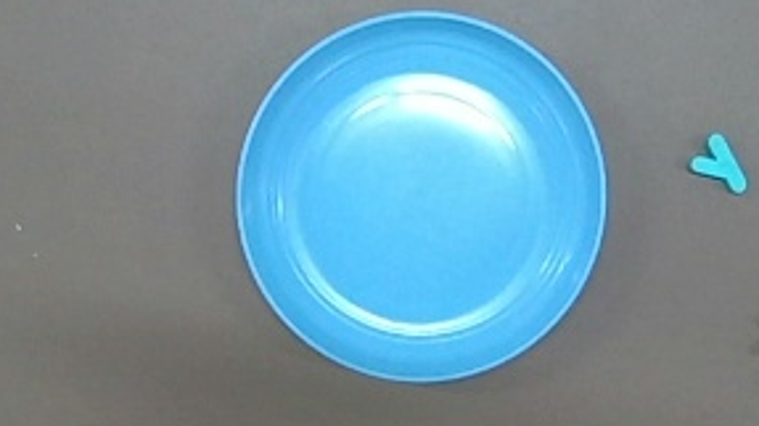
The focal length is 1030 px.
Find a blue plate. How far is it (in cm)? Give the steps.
Pixel: (421, 197)
Endpoints: (234, 197), (606, 197)
Apparent size = 606 - 234 = 372 px
Real size ≈ 20.0 cm
Depth = focal length · real size / apparent size = 1030 · 20.0 / 372 = 55.4 cm
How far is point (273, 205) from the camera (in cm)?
56.4
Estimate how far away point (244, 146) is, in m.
0.547
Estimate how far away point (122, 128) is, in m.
0.576
